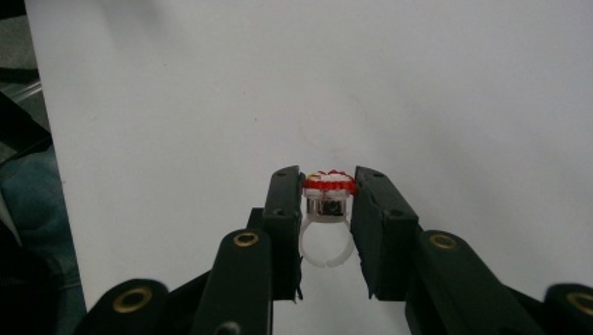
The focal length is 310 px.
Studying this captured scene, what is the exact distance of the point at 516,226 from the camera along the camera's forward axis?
0.144 meters

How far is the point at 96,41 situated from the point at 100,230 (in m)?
0.153

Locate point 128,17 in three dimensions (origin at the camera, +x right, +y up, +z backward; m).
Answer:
(-0.134, 0.120, -0.241)

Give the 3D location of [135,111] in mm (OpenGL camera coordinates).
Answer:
(-111, 39, -208)

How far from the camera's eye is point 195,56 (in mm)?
215

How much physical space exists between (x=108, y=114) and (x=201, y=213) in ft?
0.347

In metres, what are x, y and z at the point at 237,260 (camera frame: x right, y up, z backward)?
(-0.012, -0.019, -0.062)

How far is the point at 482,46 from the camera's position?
17.9cm

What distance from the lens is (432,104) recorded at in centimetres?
17.2

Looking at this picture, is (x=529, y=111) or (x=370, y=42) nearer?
(x=529, y=111)

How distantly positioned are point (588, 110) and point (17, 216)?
0.468 meters

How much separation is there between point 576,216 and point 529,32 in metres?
0.107

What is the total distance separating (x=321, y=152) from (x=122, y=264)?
130mm

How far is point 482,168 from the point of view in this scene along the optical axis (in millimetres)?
156

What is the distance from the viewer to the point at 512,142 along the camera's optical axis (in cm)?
15.7

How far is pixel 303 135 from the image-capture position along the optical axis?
0.180 metres

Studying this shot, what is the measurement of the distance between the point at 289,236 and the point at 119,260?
14.8 cm

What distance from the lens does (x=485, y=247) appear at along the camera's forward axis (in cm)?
14.3

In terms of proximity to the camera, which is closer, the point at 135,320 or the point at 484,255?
the point at 135,320

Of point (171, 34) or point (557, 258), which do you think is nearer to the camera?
point (557, 258)

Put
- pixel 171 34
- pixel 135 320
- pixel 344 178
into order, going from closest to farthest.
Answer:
pixel 135 320, pixel 344 178, pixel 171 34

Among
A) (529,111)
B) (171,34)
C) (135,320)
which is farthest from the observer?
(171,34)

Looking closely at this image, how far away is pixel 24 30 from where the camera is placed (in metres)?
1.253
